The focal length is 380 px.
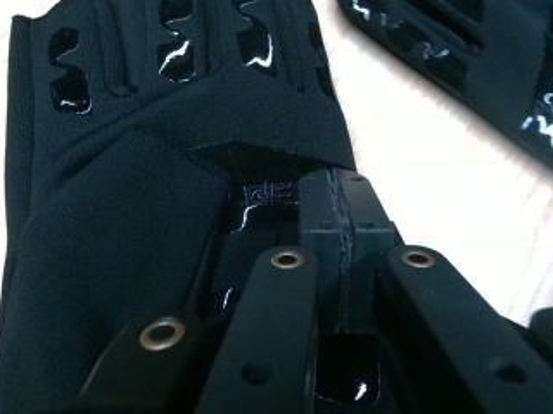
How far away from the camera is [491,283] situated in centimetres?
11.3

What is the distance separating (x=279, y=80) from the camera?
120mm

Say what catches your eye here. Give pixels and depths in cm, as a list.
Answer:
- black glove (113, 214): 10.3 cm

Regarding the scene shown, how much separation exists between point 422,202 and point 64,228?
0.342ft

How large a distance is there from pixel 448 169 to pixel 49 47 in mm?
131

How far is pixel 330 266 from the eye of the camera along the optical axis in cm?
8.5

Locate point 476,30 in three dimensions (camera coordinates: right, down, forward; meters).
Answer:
(0.076, -0.068, 0.137)

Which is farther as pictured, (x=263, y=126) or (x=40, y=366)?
(x=263, y=126)

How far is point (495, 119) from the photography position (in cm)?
13.0

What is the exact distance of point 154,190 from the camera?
107 millimetres

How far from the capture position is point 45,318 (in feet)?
0.304

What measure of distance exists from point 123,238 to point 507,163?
0.416 ft

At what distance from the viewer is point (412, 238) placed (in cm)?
11.6

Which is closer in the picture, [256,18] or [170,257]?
[170,257]

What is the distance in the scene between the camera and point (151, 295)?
0.100 meters

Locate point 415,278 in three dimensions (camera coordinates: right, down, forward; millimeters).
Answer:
(26, 14, 69)

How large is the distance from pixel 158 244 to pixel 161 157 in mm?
25
